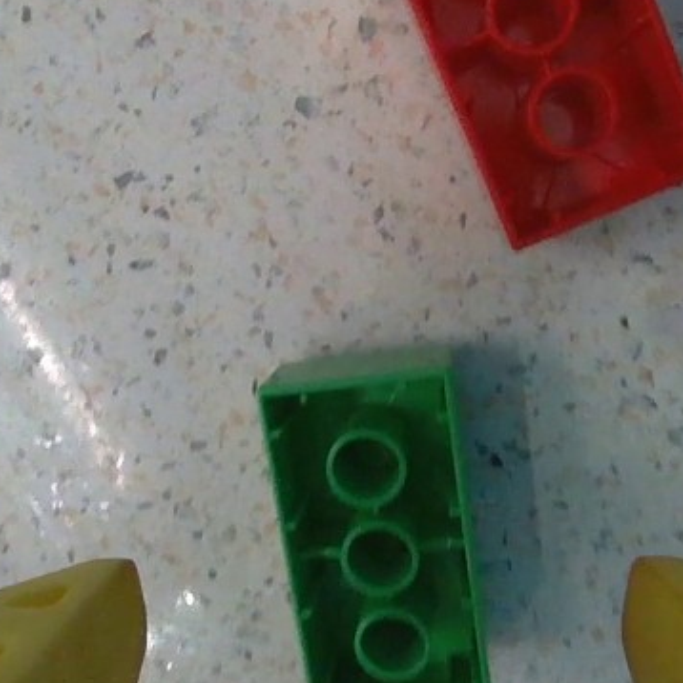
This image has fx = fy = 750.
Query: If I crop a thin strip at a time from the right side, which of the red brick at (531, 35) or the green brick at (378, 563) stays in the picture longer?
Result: The green brick.
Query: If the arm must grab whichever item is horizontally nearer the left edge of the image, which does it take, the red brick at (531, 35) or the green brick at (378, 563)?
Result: The green brick.
